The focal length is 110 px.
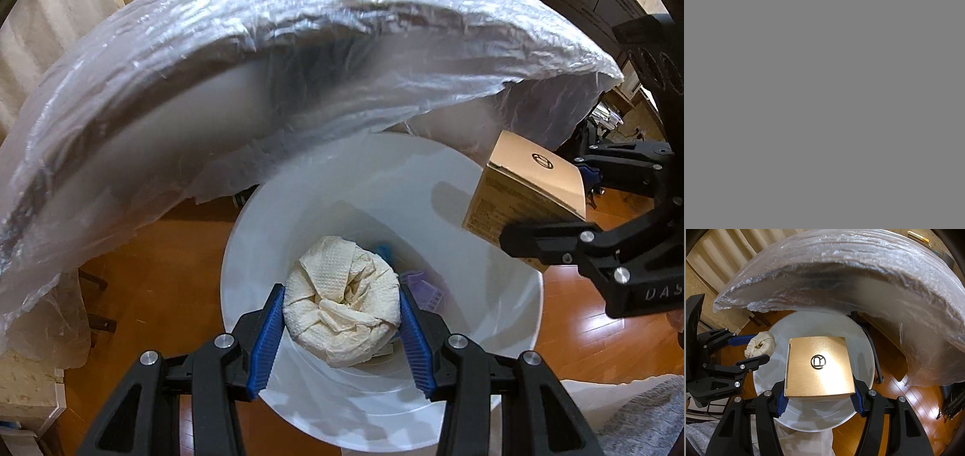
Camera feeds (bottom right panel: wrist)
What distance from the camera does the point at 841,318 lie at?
0.203 meters

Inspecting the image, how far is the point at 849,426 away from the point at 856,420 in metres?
0.074

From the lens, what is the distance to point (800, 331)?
0.914ft

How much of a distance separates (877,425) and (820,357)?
0.068 m

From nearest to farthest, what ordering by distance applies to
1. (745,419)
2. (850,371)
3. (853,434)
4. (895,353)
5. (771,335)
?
(745,419) < (850,371) < (771,335) < (853,434) < (895,353)

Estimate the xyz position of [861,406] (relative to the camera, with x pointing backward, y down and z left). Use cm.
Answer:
(-6.2, 4.1, -2.9)

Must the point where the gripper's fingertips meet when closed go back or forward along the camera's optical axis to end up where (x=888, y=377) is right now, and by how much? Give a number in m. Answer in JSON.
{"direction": "forward", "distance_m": 0.561}

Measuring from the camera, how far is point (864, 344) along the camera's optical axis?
0.175m

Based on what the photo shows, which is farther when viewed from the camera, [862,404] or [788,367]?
[788,367]

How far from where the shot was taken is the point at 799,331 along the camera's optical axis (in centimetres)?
27.9

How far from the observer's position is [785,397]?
0.264ft

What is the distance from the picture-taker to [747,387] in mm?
898

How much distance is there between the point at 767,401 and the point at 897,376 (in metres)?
0.906

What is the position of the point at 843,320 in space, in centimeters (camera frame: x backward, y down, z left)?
(-20.1, -5.2, -4.5)

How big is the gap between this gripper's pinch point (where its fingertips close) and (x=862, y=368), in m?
0.092

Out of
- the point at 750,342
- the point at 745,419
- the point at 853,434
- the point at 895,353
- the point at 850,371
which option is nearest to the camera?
the point at 745,419

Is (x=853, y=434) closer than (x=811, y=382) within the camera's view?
No

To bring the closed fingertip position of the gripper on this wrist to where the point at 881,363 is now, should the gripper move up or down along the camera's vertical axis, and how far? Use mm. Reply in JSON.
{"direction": "down", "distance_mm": 96}

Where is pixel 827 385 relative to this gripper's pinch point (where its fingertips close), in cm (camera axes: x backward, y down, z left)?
(5.2, -0.7, -0.4)

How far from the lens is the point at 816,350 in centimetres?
9.4

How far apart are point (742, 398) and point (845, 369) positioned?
89 millimetres

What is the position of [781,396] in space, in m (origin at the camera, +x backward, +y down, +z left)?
(-0.076, 0.039, 0.031)

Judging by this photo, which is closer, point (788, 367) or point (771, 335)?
point (788, 367)

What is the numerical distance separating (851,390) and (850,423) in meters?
0.792

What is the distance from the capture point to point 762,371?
0.792 feet

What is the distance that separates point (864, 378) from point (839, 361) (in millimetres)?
113

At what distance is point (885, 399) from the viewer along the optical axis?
65 millimetres
